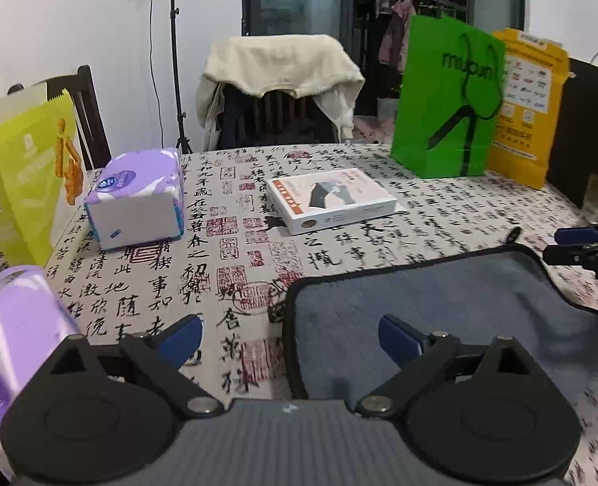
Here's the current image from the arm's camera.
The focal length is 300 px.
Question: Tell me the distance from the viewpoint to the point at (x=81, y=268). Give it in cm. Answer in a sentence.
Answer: In camera coordinates, the point at (x=81, y=268) has a depth of 25.1 cm.

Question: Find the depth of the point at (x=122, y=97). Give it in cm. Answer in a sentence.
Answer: The range from the camera to the point at (x=122, y=97) is 98.4 cm.

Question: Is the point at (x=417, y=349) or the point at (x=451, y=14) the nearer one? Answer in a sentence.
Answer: Between the point at (x=417, y=349) and the point at (x=451, y=14), the one more in the foreground is the point at (x=417, y=349).

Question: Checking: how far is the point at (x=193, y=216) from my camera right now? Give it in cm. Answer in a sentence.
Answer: The depth at the point at (x=193, y=216) is 33.5 cm.

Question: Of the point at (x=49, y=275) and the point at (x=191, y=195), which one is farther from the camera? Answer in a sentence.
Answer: Of the point at (x=191, y=195) and the point at (x=49, y=275), the more remote from the camera is the point at (x=191, y=195).

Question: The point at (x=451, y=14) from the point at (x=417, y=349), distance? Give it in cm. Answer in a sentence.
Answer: As the crow flies, the point at (x=451, y=14) to the point at (x=417, y=349) is 339.0 cm.

